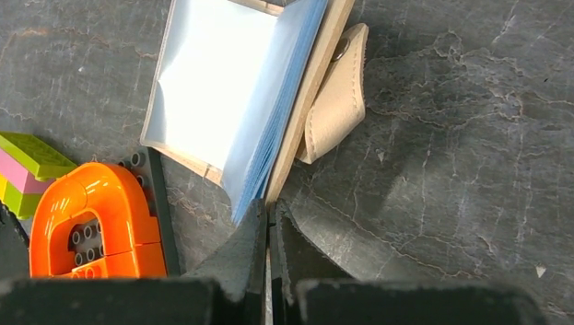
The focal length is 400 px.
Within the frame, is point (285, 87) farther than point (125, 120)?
No

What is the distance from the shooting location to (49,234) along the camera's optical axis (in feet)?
0.905

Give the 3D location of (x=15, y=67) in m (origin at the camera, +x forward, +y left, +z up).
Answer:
(0.395, 0.278, 0.097)

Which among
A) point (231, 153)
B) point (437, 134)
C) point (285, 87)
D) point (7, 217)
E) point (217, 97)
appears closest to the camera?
point (285, 87)

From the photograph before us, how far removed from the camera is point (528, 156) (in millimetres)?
148

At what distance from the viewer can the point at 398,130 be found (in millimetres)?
175

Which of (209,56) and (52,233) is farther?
(52,233)

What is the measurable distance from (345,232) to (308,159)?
0.197 ft

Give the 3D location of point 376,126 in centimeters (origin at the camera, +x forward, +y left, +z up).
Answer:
(18.0, -4.0, 1.6)

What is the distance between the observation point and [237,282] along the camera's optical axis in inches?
2.95

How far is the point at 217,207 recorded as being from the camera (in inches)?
8.99

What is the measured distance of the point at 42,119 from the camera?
353mm

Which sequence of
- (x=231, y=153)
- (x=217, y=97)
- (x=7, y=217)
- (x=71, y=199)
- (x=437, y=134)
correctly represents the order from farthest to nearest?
(x=7, y=217) > (x=71, y=199) > (x=217, y=97) > (x=231, y=153) > (x=437, y=134)

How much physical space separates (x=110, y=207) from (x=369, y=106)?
0.167 metres

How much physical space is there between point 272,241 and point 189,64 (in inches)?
6.44

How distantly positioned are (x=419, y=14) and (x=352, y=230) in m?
0.100

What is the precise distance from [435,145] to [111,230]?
0.189 m

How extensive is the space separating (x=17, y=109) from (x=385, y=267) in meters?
0.390

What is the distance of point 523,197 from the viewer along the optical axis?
0.484 ft

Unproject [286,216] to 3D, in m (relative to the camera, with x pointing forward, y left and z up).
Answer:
(0.120, 0.000, -0.016)

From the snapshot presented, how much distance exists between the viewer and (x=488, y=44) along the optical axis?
0.158 metres

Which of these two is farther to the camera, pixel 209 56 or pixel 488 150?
pixel 209 56

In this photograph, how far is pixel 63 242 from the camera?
0.917 ft
